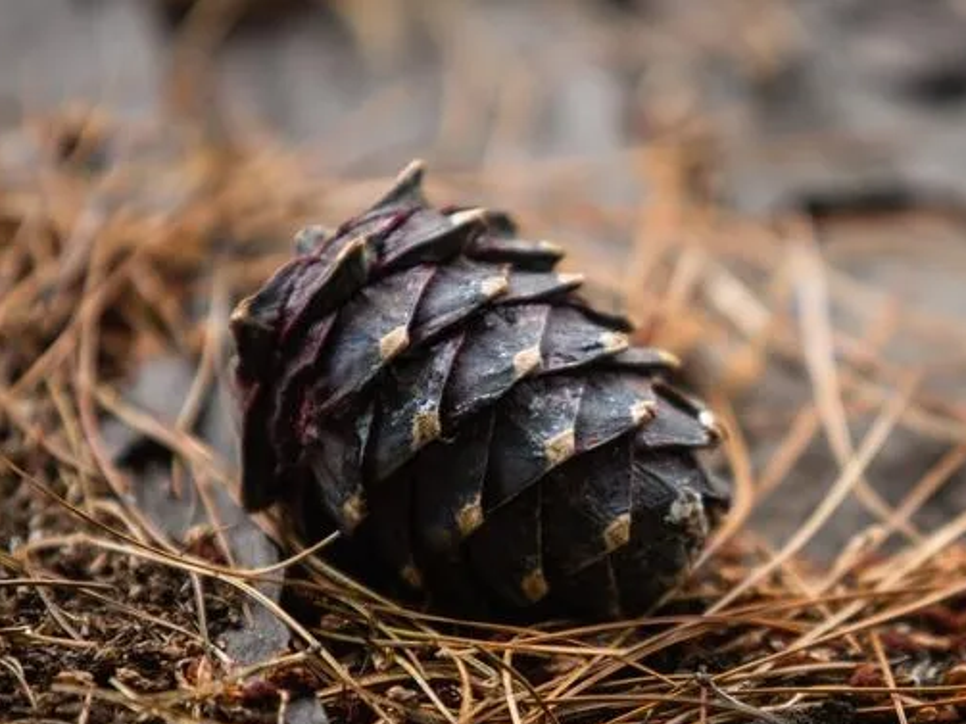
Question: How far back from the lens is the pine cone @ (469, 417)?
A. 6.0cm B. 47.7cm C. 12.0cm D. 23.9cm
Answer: D. 23.9cm

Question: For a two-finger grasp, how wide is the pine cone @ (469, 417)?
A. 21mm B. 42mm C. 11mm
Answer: B. 42mm

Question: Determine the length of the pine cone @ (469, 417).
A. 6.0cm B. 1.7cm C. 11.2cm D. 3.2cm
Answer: A. 6.0cm

